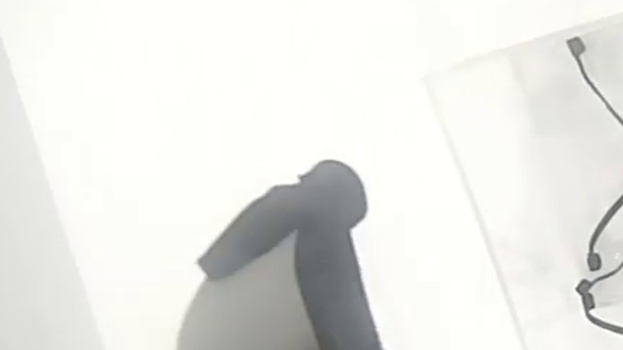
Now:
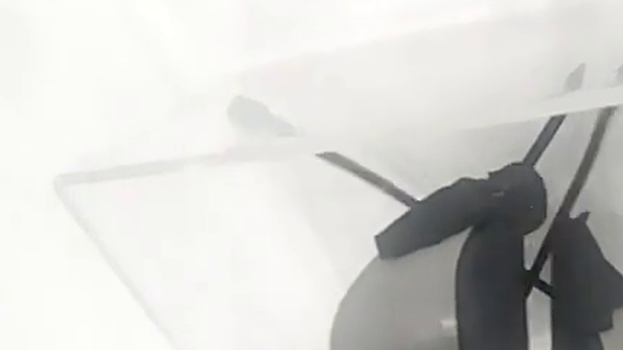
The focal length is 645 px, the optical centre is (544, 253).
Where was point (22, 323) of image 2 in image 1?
hidden
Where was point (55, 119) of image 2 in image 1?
[379, 70]
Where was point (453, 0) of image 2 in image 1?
out of view
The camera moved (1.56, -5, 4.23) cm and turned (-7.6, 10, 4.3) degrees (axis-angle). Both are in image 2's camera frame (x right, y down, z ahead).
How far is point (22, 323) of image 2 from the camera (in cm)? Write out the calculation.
Match in image 1: hidden, so can't triangulate
Estimated depth ≈ 18.8 cm
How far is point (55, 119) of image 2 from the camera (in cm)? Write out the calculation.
Match in image 1: (379, 70)
Lens distortion: small
With the camera's turn undone = (379, 70) rotated by (7.6, -10, -4.3) degrees = (221, -24)
Disparity in x = 221 - 55 = 166 px
Pixels from centre = 221 - 544 = -323 px
Depth = (focal length * move right - pixels from centre * move ahead) / disparity = (645 * 1.56 - (-323) * 4.23) / 166 = (1006.2 - (-1366.29)) / 166 = 2372.49 / 166 = 14.3 cm
